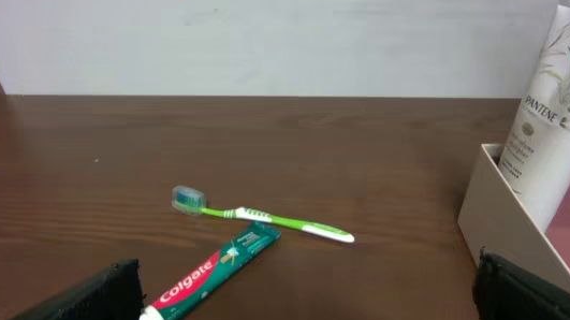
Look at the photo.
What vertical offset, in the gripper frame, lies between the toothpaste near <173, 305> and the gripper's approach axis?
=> Down: 5.5 inches.
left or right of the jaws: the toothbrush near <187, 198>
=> Left.
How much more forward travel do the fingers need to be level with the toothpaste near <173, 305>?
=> 4.2 inches.
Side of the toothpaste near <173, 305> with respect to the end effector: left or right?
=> Left.
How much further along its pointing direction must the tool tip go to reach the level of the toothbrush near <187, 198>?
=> 9.0 inches.
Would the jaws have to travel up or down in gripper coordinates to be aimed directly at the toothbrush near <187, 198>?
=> Down.
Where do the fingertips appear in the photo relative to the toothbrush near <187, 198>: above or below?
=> Below.
